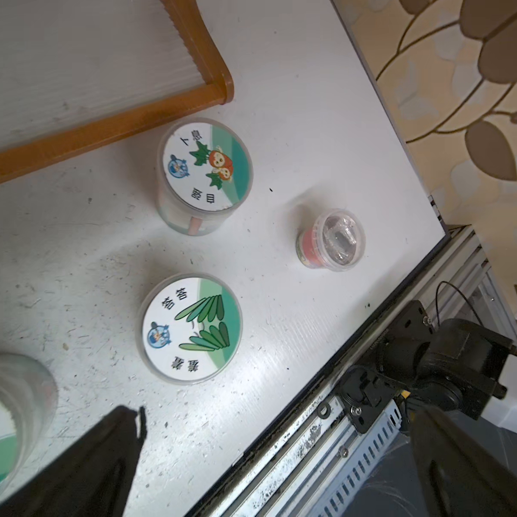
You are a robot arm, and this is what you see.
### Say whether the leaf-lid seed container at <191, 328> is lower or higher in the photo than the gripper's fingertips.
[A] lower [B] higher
[B] higher

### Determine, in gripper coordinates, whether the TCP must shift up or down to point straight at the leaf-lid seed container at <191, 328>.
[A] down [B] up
[A] down

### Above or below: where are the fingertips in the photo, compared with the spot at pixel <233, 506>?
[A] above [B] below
[A] above

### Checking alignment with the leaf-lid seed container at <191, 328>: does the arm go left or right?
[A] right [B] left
[B] left

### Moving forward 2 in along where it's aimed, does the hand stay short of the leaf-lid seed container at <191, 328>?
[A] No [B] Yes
[B] Yes

